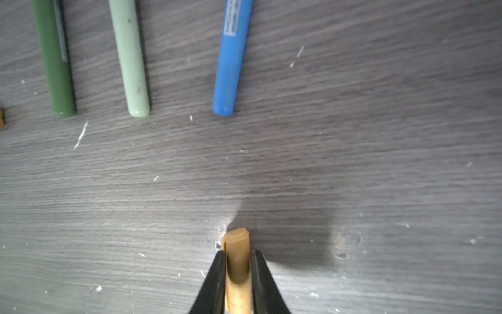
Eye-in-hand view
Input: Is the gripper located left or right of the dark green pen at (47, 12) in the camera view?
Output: right
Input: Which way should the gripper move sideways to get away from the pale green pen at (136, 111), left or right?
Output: right
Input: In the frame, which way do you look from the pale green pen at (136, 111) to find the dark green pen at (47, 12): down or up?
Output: up
